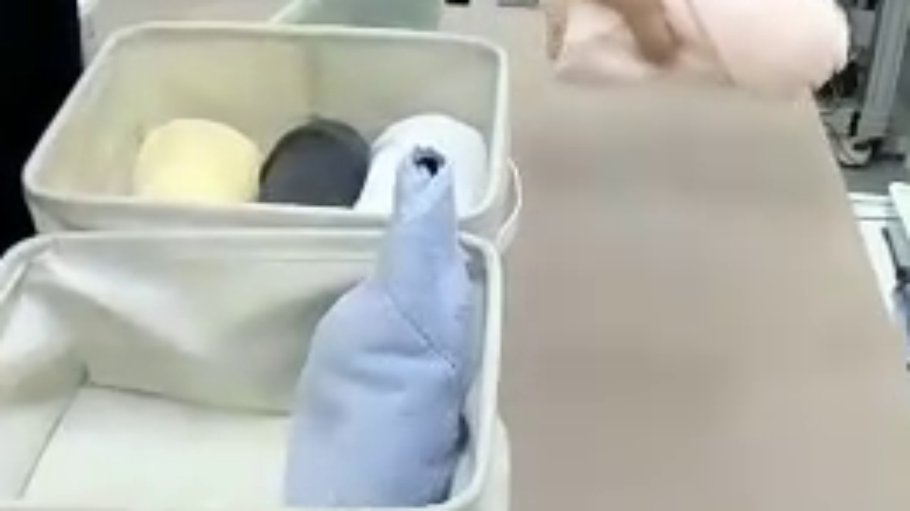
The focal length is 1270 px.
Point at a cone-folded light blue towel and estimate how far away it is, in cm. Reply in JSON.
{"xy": [393, 365], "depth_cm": 62.0}
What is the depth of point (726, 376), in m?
0.794
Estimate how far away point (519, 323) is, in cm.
83.3
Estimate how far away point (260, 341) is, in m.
0.715
